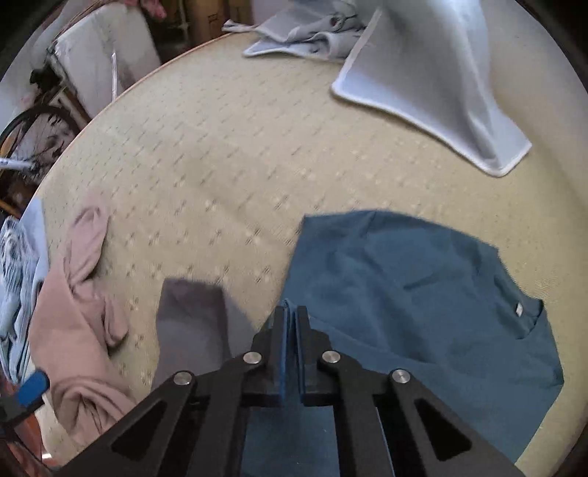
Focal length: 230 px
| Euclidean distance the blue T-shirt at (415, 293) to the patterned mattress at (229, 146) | 10.9 inches |
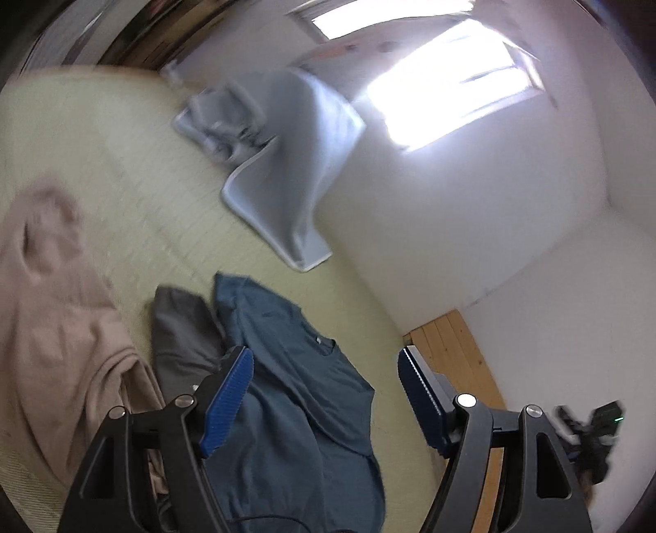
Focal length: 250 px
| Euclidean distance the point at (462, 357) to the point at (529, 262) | 34.8 inches |
